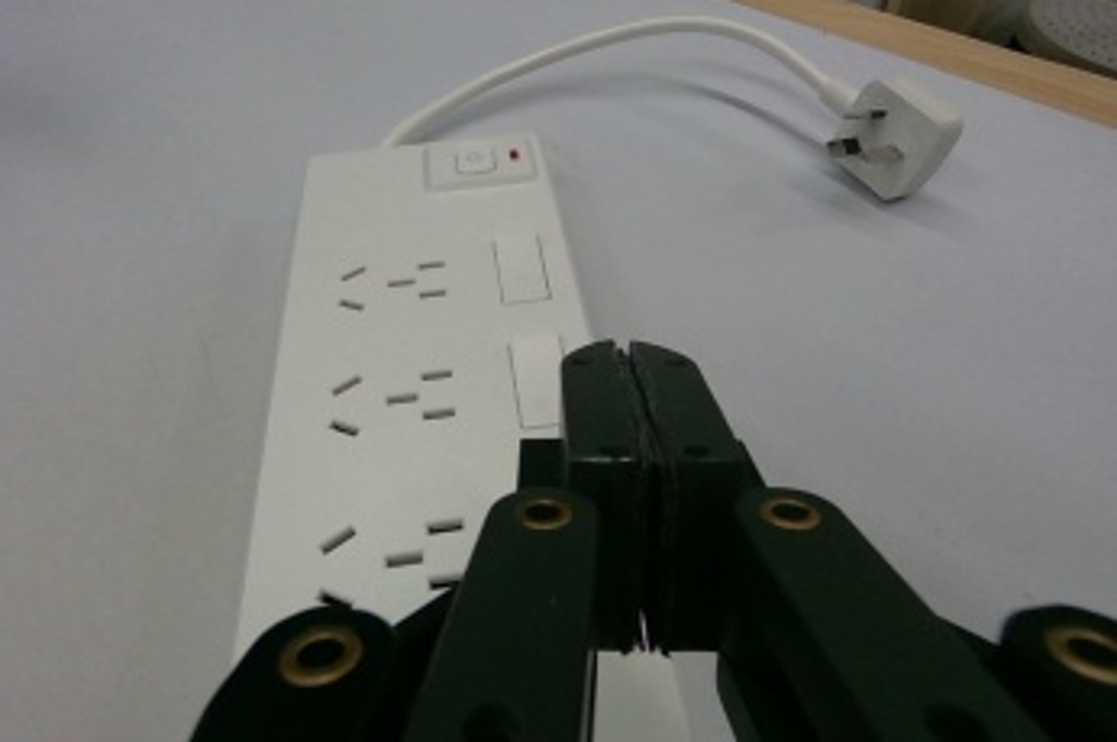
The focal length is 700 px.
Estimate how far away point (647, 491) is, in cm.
7.9
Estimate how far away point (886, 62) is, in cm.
34.0
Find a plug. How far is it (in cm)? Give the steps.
Position in the image: (895, 137)
Opposite edges: (852, 107), (934, 165)
Apparent size = √((934 − 852)² + (165 − 107)²) = 100 px
Real size ≈ 3.5 cm
Distance = focal length × real size ÷ apparent size = 700 × 3.5 ÷ 100 = 24.5 cm
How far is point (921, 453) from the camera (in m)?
0.19
